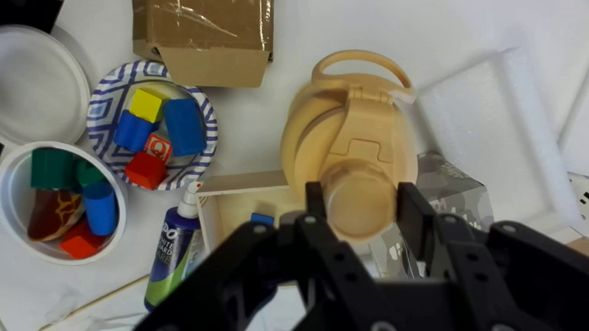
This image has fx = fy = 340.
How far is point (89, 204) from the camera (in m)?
0.36
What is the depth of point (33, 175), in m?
0.36
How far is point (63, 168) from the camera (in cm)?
37.1
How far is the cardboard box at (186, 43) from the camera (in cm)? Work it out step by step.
Actual span: about 14.3 cm
Endpoints: (133, 43), (272, 43)
Span in pixels = 272 - 133 = 139 px
Distance = focal length * actual span / span in pixels = 340 * 14.3 / 139 = 35.0 cm
